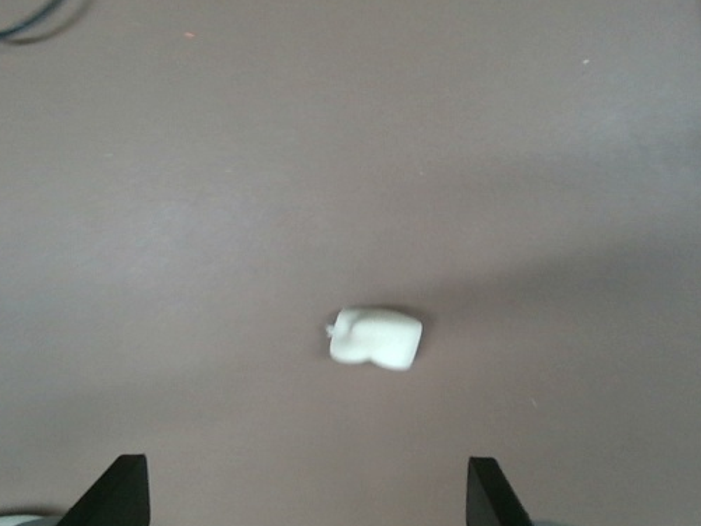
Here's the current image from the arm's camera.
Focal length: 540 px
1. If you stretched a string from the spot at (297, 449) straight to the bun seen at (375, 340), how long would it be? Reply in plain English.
A straight line from the spot at (297, 449) to the bun seen at (375, 340) would be 10.8cm long.
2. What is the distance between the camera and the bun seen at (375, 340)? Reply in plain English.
Along the camera's viewing axis, the bun seen at (375, 340) is 39.3cm out.
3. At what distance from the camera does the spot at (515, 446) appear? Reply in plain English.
Relative to the camera, the spot at (515, 446) sits at a depth of 40.7cm.
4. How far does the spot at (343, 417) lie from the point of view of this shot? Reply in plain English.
From the lens, the spot at (343, 417) is about 41.0cm away.
